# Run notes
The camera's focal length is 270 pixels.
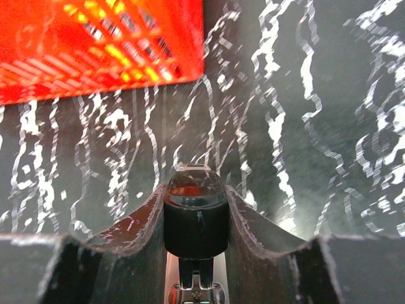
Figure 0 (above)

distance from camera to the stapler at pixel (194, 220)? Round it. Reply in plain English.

In this image, the depth of the stapler at pixel (194, 220) is roughly 11 centimetres.

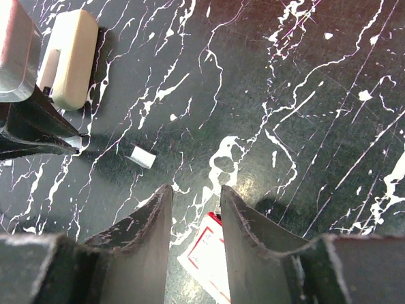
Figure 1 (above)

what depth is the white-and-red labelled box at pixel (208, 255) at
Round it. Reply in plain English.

Measured from the camera, the white-and-red labelled box at pixel (208, 255) is 17 centimetres away.

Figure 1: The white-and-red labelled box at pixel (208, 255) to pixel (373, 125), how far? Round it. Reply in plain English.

The distance separating the white-and-red labelled box at pixel (208, 255) and pixel (373, 125) is roughly 13 centimetres.

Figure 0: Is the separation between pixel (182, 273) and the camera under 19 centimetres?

yes

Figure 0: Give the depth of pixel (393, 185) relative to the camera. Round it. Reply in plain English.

Judging by eye, pixel (393, 185) is 25 centimetres from the camera.

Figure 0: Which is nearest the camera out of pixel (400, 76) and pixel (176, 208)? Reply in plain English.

In the comparison between pixel (400, 76) and pixel (176, 208), the closer to the camera is pixel (176, 208).

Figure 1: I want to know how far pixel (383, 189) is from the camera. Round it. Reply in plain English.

The camera's distance to pixel (383, 189) comes out to 15 centimetres.

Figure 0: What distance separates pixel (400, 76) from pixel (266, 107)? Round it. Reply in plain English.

The distance separating pixel (400, 76) and pixel (266, 107) is roughly 13 centimetres.

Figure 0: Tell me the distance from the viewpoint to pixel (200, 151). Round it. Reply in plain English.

The photo places pixel (200, 151) at a depth of 30 centimetres.

